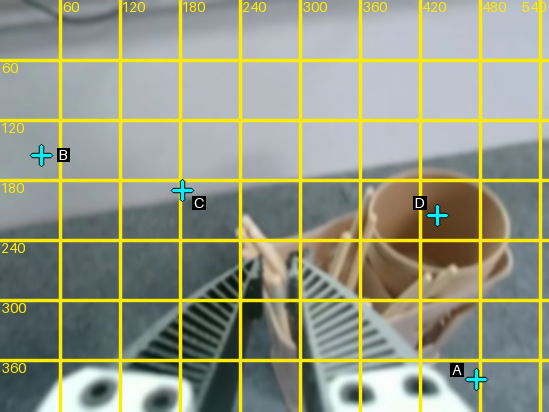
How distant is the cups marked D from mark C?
about 12.8 inches
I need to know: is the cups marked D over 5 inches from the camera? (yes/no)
yes
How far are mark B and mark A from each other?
about 18.8 inches
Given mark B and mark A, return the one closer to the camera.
mark A
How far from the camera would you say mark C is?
about 19.4 inches
